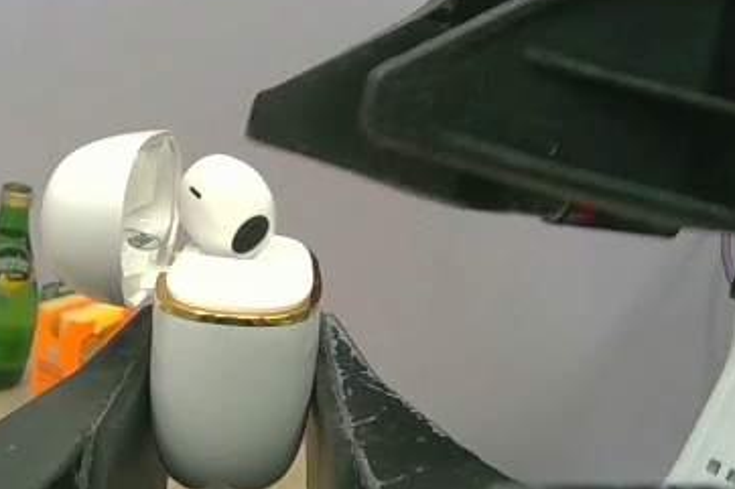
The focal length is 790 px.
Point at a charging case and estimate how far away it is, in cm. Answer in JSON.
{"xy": [236, 321], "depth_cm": 11.0}
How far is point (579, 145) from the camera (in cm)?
15.7
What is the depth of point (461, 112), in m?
0.150
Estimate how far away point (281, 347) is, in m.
0.112
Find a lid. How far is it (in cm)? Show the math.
Location: (110, 220)
Edge pixels: (101, 300), (116, 137)
Size in the image = √((116 − 101)² + (300 − 137)²) = 164 px
Actual size ≈ 2.7 cm
Depth = focal length × actual size ÷ size in the image = 790 × 2.7 ÷ 164 = 13.0 cm
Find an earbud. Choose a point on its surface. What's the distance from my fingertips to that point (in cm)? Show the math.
Where the fingertips would meet: pixel (239, 338), depth ≈ 14.8 cm
Earbud: pixel (226, 201), depth ≈ 12.7 cm
Ahead = object depth − fingertip depth = 12.7 − 14.8 = -2.1 cm
Right of the fingertips ≈ -0.1 cm
Down from the fingertips ≈ -2.5 cm
Distance = √(ahead² + right² + down²) = √((-2.1)² + (-0.1)² + (-2.5)²) = 3.3 cm
